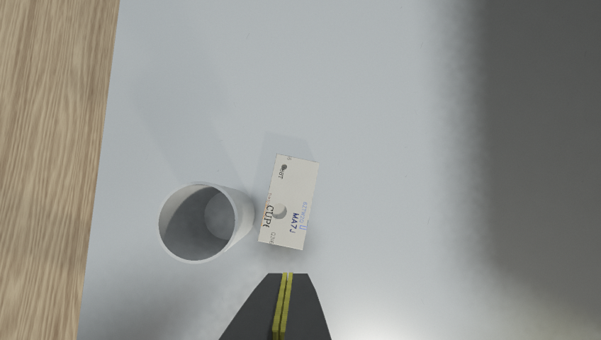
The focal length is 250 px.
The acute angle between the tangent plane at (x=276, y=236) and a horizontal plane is 0°.
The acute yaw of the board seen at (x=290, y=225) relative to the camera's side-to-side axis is 78°.
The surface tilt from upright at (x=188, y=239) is 0°.
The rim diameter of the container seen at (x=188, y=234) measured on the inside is 4 cm.
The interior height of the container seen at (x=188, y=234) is 8 cm.
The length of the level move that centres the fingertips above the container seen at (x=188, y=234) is 6 cm.
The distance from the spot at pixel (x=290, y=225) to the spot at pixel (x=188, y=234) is 8 cm.
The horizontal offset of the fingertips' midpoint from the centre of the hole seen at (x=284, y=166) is 7 cm.
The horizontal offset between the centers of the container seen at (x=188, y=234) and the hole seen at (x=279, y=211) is 4 cm.
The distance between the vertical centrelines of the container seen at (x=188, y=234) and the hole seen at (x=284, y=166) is 6 cm.
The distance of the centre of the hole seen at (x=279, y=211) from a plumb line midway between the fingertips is 3 cm.
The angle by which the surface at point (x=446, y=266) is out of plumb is 90°.
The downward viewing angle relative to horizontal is 82°.
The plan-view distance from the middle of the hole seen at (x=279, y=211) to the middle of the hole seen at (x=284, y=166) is 4 cm.
